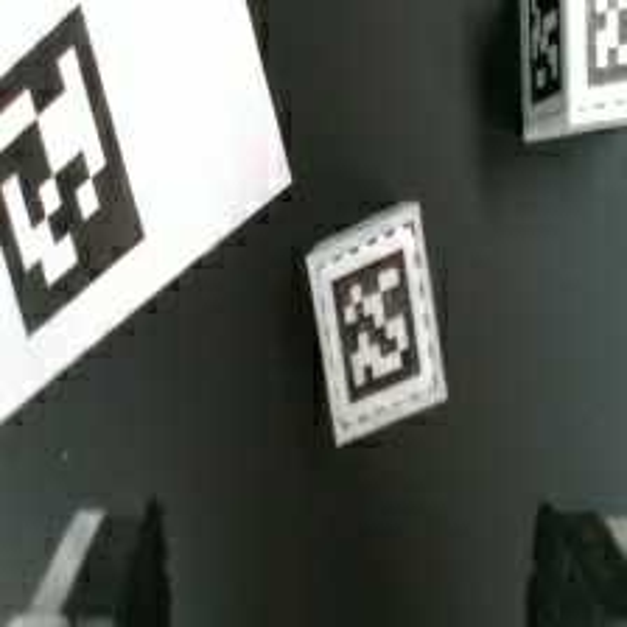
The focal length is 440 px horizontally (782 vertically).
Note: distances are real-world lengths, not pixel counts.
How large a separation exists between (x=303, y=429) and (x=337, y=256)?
4.8 cm

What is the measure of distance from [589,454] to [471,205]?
0.06 metres

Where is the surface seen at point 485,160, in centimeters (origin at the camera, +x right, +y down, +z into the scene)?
(5.4, -2.7, 14.3)

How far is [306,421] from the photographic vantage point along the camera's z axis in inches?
6.01

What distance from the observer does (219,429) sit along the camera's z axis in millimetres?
155

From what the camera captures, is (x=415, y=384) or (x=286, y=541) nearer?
(x=415, y=384)

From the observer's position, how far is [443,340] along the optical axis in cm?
14.8

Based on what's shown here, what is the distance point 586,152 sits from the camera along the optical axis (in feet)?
0.46

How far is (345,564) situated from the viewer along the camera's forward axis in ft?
0.51

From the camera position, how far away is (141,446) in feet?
0.52

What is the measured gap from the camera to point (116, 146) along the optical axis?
15.0cm

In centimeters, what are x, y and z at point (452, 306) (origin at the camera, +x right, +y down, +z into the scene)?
(4.4, 0.0, 14.7)

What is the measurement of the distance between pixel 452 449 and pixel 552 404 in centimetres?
3.4

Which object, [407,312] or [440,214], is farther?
[440,214]

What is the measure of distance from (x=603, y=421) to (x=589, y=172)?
0.05m

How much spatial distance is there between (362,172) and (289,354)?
4.2cm

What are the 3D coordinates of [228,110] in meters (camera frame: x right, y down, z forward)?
(-0.030, -0.037, 0.147)

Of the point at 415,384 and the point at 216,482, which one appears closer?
the point at 415,384

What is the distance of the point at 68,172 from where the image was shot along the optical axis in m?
0.15

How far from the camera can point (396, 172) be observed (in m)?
0.14

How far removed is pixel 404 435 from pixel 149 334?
90 millimetres
